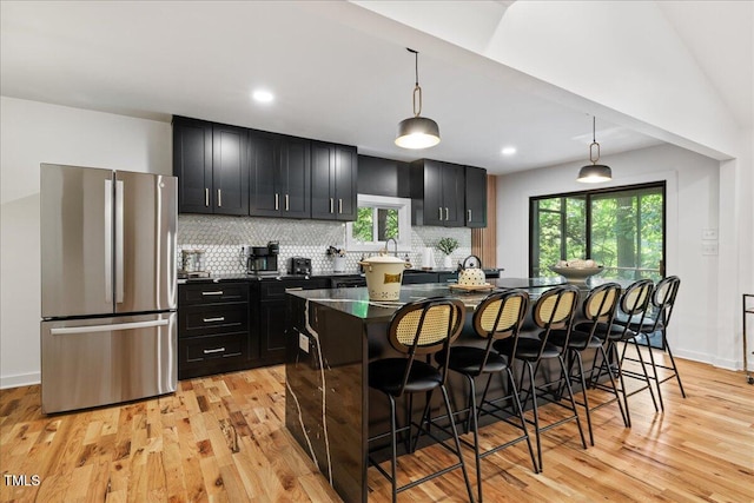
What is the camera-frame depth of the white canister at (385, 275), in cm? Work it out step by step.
Edge pixels: (383, 254), (382, 301)
Actual size across the line of sight ≈ 27.1 cm
Size in the image = √((383 − 382)² + (301 − 254)²) = 47 px
Focal length ≈ 400 px
Depth = focal length × actual size / size in the image = 400 × 27.1 / 47 = 230.6 cm
